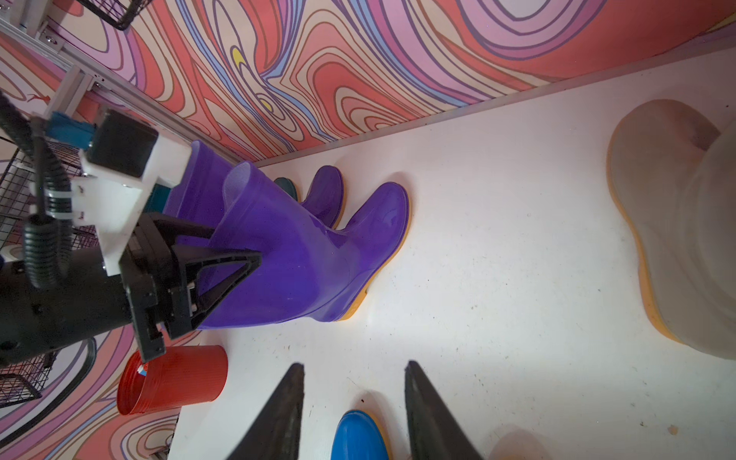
Q: What's the spacing between the jaw tips and the beige rubber boot at pixel [657, 171]?
A. 23.3 centimeters B. 34.0 centimeters
A: B
Q: What's the spacing between the jaw tips and the purple rain boot at pixel [320, 265]?
A. 22.9 centimeters B. 45.6 centimeters
A: A
